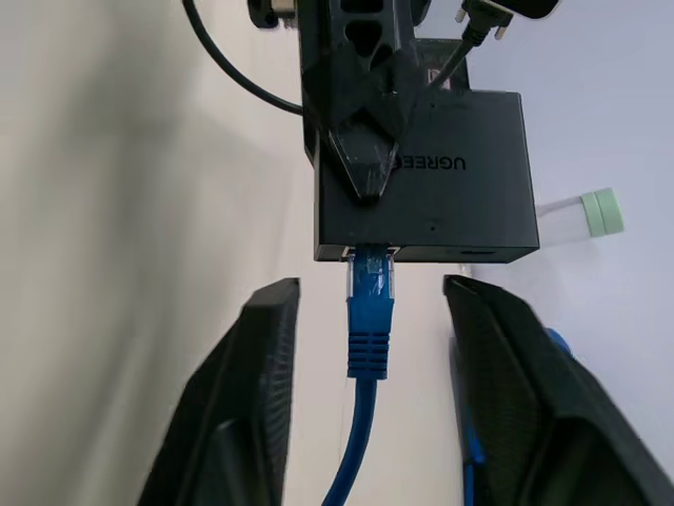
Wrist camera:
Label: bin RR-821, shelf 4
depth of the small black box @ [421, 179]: About 115 mm.
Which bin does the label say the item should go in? Bin RR-821
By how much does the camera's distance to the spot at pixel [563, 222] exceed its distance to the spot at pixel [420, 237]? About 594 mm.
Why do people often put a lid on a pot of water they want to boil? The lid keeps heat in, so the water boils sooner.
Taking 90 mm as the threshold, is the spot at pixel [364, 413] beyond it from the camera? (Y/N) Y.
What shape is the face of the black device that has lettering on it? It is roughly rectangular.
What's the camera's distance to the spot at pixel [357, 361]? About 112 mm.
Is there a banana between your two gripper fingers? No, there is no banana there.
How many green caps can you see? Just one
